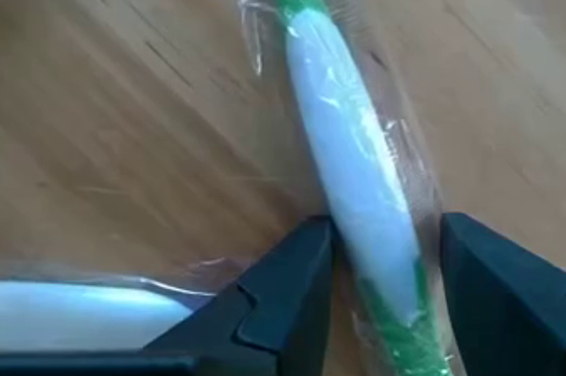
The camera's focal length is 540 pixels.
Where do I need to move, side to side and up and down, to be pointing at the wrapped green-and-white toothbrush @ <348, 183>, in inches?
left 0.4 in, up 0.5 in
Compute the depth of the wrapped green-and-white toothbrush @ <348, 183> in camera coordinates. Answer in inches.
4.0 in
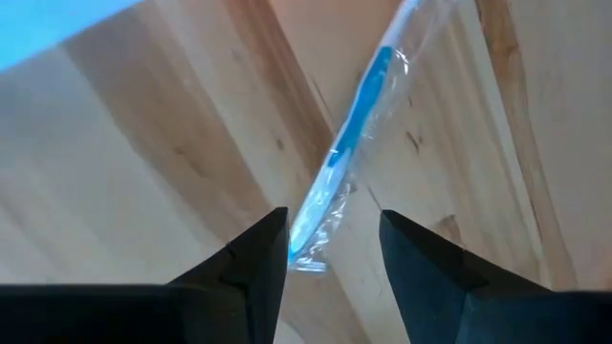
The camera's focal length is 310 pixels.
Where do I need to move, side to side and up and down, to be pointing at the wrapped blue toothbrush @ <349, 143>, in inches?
right 0.4 in, up 0.7 in
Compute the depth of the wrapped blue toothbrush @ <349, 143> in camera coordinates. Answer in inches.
6.1 in
